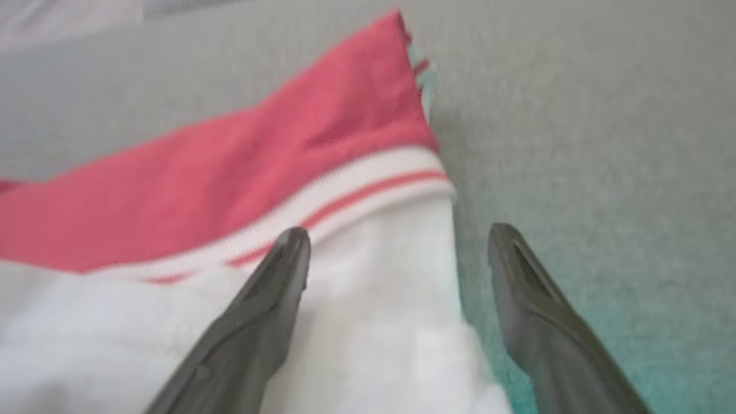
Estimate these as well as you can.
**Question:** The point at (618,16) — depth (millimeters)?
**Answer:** approximately 193 mm

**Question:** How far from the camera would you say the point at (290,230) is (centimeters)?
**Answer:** approximately 10.2 cm

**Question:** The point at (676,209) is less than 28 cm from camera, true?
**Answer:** yep

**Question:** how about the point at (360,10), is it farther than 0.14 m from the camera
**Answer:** yep

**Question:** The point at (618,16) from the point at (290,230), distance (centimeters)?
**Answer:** approximately 18.4 cm

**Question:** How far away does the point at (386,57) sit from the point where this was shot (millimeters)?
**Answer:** approximately 136 mm

